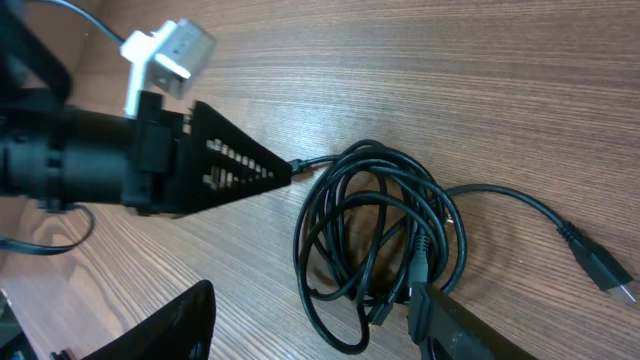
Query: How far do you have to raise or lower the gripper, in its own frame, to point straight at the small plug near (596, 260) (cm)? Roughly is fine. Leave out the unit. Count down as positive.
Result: 5
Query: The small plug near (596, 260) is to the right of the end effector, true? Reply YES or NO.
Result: YES.
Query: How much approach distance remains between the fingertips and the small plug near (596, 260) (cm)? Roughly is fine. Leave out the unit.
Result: 8
